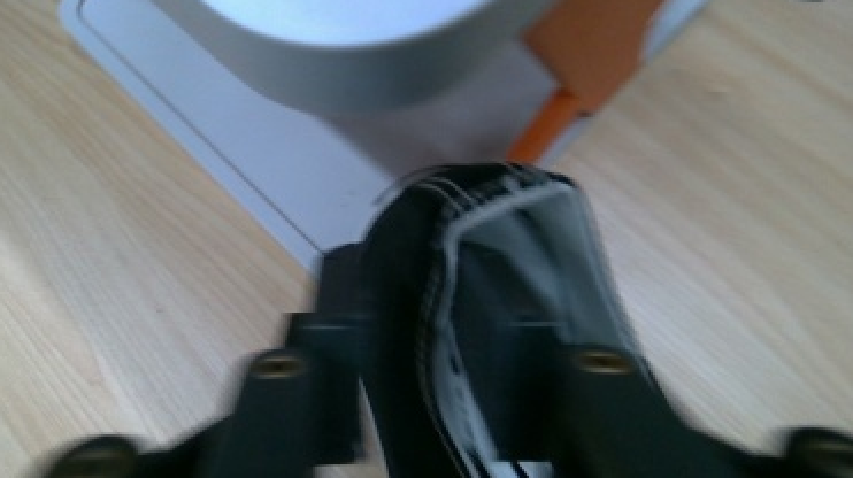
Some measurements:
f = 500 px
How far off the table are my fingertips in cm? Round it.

10 centimeters

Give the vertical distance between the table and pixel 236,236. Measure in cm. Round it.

0 centimeters

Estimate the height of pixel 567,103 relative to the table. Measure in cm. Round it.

2 centimeters

